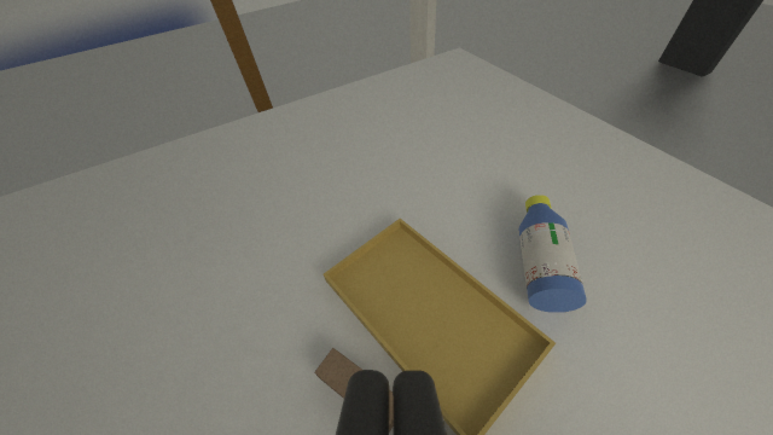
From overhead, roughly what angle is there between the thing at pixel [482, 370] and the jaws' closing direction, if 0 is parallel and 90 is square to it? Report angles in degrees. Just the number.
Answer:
49
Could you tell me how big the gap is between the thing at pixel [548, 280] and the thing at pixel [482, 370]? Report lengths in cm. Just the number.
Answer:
1.8
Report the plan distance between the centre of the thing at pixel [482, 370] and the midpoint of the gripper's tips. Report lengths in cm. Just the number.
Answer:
13.1
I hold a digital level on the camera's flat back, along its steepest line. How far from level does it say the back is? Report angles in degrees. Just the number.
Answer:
41
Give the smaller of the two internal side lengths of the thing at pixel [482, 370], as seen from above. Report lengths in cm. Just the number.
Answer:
12.1
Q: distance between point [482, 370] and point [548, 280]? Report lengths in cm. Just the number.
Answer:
11.3
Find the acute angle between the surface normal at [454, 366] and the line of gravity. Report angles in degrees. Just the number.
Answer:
0
